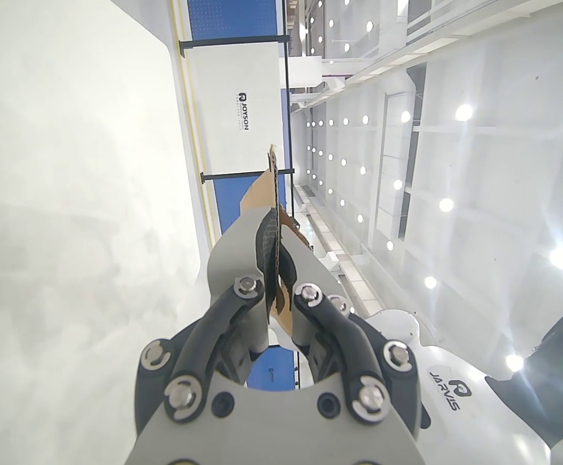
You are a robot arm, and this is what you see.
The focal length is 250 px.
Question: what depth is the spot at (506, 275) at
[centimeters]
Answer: 367.1cm.

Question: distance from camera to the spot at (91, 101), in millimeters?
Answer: 289mm.

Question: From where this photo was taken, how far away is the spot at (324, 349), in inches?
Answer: 3.2in.

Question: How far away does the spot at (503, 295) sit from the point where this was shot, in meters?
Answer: 3.712m.

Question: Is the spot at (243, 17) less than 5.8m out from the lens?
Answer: Yes.

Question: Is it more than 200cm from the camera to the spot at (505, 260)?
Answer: Yes.

